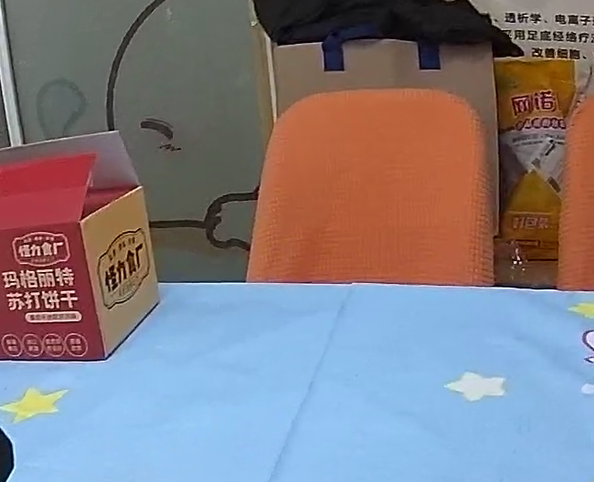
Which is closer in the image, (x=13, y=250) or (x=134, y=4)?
(x=13, y=250)

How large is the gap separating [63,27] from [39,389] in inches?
56.68

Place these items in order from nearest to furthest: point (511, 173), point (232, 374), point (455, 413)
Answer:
point (455, 413) < point (232, 374) < point (511, 173)

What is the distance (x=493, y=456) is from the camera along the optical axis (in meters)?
0.339

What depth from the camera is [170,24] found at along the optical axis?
1587 mm

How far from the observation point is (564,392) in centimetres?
39.7

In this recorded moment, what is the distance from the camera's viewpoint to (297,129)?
1.064 metres

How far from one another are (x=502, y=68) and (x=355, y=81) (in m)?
0.318

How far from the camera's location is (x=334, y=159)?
1039mm

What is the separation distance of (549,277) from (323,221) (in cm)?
46.1

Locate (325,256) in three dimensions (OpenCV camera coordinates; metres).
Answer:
(0.044, 0.024, 1.042)

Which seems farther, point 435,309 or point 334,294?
point 334,294

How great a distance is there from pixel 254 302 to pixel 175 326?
0.242ft

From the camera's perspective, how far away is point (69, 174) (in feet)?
1.622

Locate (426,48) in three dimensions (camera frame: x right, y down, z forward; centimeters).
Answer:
(24.3, -36.8, 124.3)

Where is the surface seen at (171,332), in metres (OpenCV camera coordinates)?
(-0.101, 0.073, 0.540)

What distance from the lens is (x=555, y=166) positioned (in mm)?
1268

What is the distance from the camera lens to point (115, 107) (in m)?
1.685

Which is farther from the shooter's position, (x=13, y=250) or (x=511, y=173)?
(x=511, y=173)

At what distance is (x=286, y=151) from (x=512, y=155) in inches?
19.50

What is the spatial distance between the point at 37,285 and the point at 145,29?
1259 millimetres

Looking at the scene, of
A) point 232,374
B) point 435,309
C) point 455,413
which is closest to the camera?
point 455,413

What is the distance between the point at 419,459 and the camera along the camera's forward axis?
0.344m
